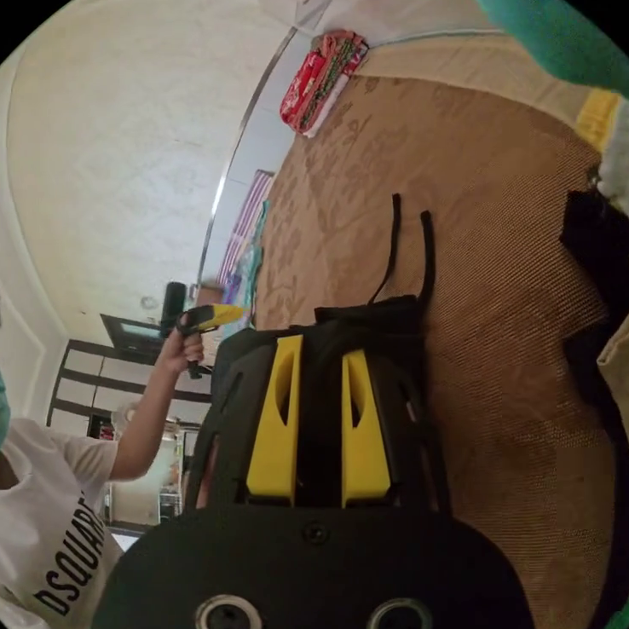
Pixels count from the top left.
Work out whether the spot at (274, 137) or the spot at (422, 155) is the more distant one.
the spot at (274, 137)
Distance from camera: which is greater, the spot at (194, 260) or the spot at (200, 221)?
the spot at (194, 260)
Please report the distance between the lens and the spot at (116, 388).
3.30m
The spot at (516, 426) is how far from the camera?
0.14m
